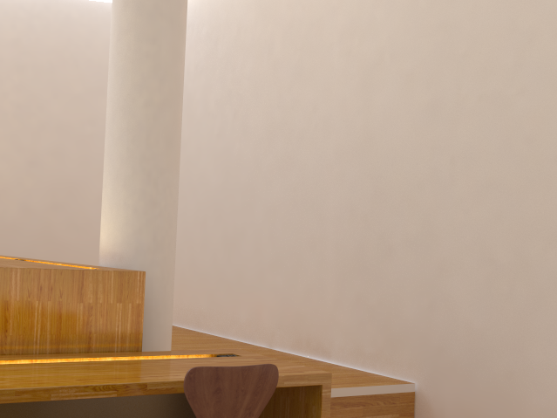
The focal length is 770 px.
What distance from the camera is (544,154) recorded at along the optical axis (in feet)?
13.1

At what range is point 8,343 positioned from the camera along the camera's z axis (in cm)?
327

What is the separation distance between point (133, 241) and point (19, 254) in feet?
10.5

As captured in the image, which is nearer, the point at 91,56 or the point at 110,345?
the point at 110,345

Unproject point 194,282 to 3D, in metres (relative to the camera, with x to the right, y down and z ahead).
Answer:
(-0.76, 0.66, 6.92)

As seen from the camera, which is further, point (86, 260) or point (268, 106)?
point (86, 260)

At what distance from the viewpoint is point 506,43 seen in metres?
4.25

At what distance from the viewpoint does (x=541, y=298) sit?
155 inches

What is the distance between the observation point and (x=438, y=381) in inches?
176

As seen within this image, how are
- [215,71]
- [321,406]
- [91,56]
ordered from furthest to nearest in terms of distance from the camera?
[91,56]
[215,71]
[321,406]

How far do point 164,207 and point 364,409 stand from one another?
5.25 ft

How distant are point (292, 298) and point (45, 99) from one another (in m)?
3.14

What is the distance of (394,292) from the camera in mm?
4804

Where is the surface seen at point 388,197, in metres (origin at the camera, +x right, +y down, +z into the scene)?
(0.68, -0.07, 4.91)

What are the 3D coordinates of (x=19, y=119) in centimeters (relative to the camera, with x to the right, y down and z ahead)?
(-236, -81, 692)

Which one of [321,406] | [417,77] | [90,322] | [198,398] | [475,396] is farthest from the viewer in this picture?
[417,77]

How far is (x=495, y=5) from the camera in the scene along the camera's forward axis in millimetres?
4330

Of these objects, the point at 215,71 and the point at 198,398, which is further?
the point at 215,71

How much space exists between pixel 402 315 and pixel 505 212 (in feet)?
3.11

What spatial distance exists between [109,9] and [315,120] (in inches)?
117

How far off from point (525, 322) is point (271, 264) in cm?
232

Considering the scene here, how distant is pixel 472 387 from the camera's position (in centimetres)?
426

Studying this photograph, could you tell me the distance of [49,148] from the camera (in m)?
7.07
